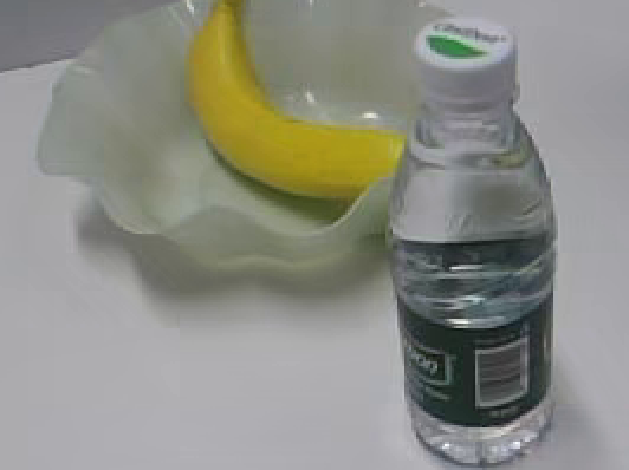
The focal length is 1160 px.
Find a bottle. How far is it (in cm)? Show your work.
Location: (469, 206)
Endpoints: (391, 242), (554, 242)
Span in the image = 554 - 391 = 163 px
Actual span ≈ 5.5 cm
Distance = focal length · actual span / span in the image = 1160 · 5.5 / 163 = 39.1 cm
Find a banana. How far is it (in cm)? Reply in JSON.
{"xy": [310, 159], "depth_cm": 53.7}
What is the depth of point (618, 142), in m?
0.599
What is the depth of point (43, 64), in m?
0.670
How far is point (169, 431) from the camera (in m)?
0.470
